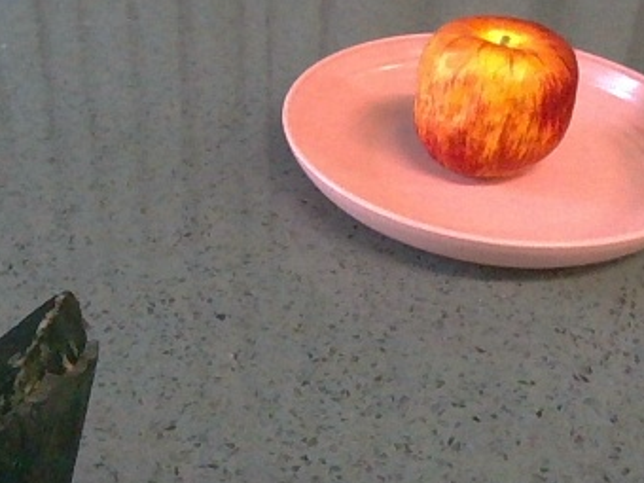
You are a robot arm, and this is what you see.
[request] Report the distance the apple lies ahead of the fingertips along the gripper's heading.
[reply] roughly 19.6 cm
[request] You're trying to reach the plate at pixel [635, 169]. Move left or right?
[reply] right
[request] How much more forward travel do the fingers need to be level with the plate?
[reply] roughly 21.8 cm
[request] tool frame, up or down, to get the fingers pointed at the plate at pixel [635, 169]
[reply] down
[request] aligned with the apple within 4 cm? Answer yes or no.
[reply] no
